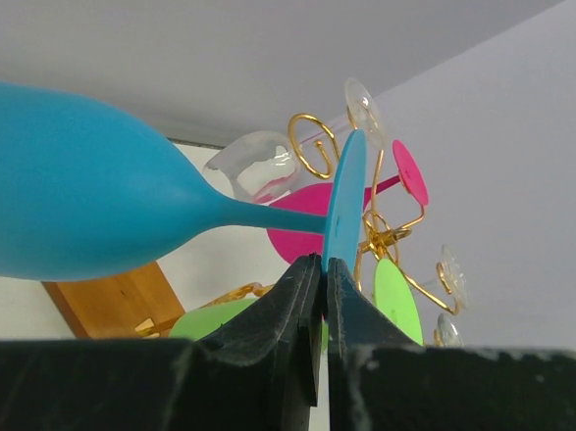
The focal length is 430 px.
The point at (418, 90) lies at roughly 82 centimetres from the camera.
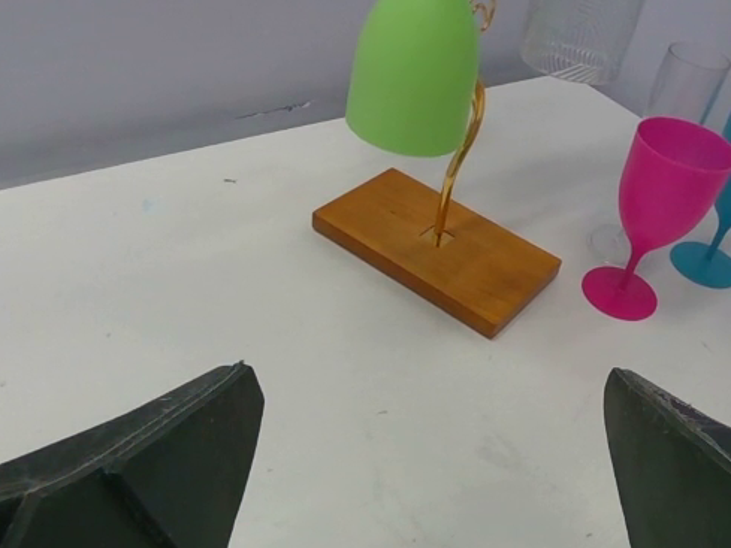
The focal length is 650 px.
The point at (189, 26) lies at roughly 70 centimetres from the camera.
